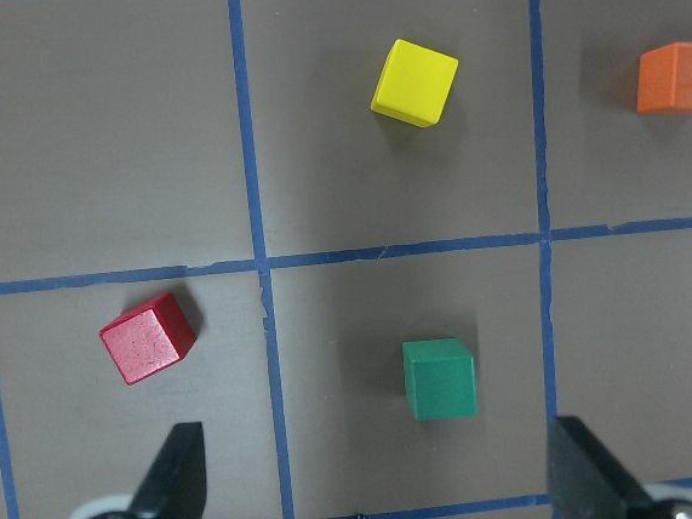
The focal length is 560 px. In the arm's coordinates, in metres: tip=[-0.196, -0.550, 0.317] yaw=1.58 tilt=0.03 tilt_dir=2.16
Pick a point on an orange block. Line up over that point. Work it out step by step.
Orange block: at (676, 70)
Where the gripper would land: (334, 263)
Gap right in the image ≈ 0.256 m
Gap up in the image ≈ 0.152 m
Image right, in the arm's axes = (cos(yaw), sin(yaw)) = (cos(1.58), sin(1.58)) = (-0.009, 1.000)
Image up, in the arm's axes = (-sin(yaw), cos(yaw)) = (-1.000, -0.009)
Move = gap right · image right + gap up · image up = 0.256 · (-0.009, 1.000) + 0.152 · (-1.000, -0.009) = (-0.154, 0.255) m
Target = tip + move = (-0.196, -0.550) + (-0.154, 0.255) = (-0.350, -0.295) m
Length of the move = √((-0.154)² + 0.255²) = 0.298 m
Already lined up (within 0.02 m)? 0.298 ≥ 0.02, so no
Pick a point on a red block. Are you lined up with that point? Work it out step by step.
Red block: at (150, 337)
Where the gripper would land: (334, 263)
Gap right in the image ≈ -0.142 m
Gap up in the image ≈ -0.048 m
Image right, in the arm's axes = (cos(yaw), sin(yaw)) = (cos(1.58), sin(1.58)) = (-0.009, 1.000)
Image up, in the arm's axes = (-sin(yaw), cos(yaw)) = (-1.000, -0.009)
Move = gap right · image right + gap up · image up = -0.142 · (-0.009, 1.000) + (-0.048) · (-1.000, -0.009) = (0.049, -0.142) m
Target = tip + move = (-0.196, -0.550) + (0.049, -0.142) = (-0.147, -0.692) m
Length of the move = √(0.049² + (-0.142)²) = 0.150 m
Lined up (within 0.02 m)? 0.150 ≥ 0.02, so no
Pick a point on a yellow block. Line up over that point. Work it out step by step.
Yellow block: at (417, 75)
Where the gripper would land: (334, 263)
Gap right in the image ≈ 0.059 m
Gap up in the image ≈ 0.147 m
Image right, in the arm's axes = (cos(yaw), sin(yaw)) = (cos(1.58), sin(1.58)) = (-0.009, 1.000)
Image up, in the arm's axes = (-sin(yaw), cos(yaw)) = (-1.000, -0.009)
Move = gap right · image right + gap up · image up = 0.059 · (-0.009, 1.000) + 0.147 · (-1.000, -0.009) = (-0.148, 0.058) m
Target = tip + move = (-0.196, -0.550) + (-0.148, 0.058) = (-0.344, -0.492) m
Length of the move = √((-0.148)² + 0.058²) = 0.159 m
Already lined up (within 0.02 m)? 0.159 ≥ 0.02, so no
